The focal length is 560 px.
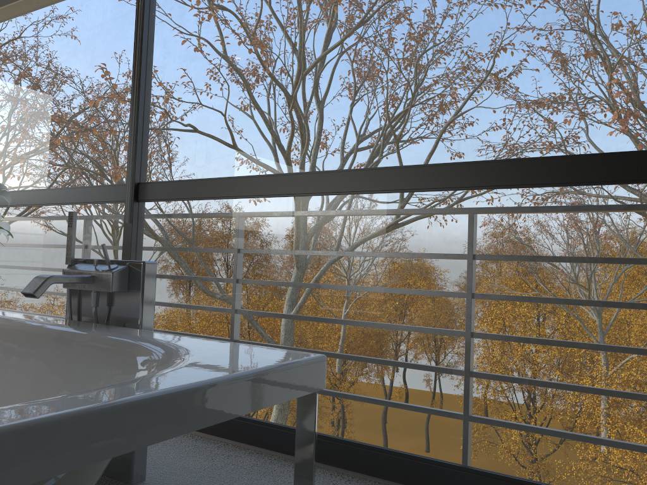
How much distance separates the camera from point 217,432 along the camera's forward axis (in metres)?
2.31

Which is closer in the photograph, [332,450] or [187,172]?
[332,450]

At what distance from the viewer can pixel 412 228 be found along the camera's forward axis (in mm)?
3472

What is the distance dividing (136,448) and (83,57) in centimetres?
476

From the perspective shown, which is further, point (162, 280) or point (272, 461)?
point (162, 280)

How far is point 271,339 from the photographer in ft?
46.2

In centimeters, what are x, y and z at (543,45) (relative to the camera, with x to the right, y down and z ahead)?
(138, -120, 352)

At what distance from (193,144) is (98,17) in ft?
5.76

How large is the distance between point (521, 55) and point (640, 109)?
11.6 m

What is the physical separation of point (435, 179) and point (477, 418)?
330 centimetres

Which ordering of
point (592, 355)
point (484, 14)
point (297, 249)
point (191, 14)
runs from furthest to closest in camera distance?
point (592, 355) → point (297, 249) → point (191, 14) → point (484, 14)

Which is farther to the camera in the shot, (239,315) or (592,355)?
(592,355)

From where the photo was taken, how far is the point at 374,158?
1504cm

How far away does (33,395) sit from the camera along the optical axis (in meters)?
1.61

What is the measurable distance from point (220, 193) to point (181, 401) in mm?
1509

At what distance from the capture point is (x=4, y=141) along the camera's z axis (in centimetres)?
526

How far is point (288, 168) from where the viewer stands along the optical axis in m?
13.0

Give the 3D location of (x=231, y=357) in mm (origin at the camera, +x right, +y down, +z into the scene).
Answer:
(-213, 278, 1297)

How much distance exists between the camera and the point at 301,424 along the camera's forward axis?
55.1 inches

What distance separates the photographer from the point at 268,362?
1.25 meters

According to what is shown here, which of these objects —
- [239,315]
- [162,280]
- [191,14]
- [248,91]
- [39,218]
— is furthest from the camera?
[248,91]

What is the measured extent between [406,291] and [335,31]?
219 centimetres

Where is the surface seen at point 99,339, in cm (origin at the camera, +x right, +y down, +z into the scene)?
(-64, 29, 159)
